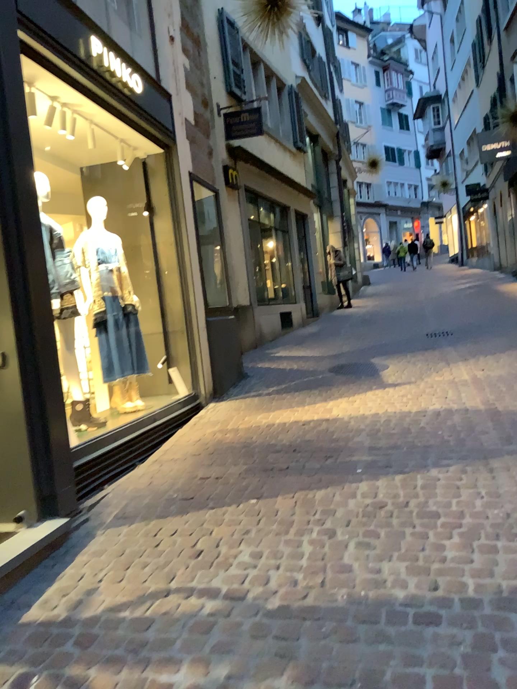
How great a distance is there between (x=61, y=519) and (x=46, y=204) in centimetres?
213

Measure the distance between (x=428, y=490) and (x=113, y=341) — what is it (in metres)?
2.98

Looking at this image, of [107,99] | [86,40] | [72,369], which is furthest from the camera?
[107,99]

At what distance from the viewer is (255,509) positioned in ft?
10.2

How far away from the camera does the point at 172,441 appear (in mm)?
4449

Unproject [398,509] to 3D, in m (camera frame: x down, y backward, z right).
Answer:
(0.88, -2.91, 0.72)

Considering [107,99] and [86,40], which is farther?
[107,99]

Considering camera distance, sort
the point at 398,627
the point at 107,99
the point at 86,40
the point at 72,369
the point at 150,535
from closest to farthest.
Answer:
the point at 398,627 → the point at 150,535 → the point at 72,369 → the point at 86,40 → the point at 107,99

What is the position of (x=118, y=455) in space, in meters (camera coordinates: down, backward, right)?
(0.83, -4.02, -0.98)

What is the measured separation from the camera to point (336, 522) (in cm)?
286

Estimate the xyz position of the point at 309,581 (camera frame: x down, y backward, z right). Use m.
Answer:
(1.00, -2.34, 0.21)

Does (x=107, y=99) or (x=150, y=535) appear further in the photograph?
(x=107, y=99)

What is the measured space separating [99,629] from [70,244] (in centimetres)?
289

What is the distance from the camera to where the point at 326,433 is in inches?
169

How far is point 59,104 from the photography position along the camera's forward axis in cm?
417

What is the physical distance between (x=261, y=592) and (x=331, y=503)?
88 centimetres

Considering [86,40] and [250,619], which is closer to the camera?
[250,619]

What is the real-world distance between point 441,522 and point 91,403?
8.71ft

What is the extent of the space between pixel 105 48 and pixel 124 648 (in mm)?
4115

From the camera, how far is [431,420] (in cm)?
434

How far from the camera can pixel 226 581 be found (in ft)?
7.91

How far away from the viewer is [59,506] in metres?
3.17

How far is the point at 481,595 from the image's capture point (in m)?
2.12
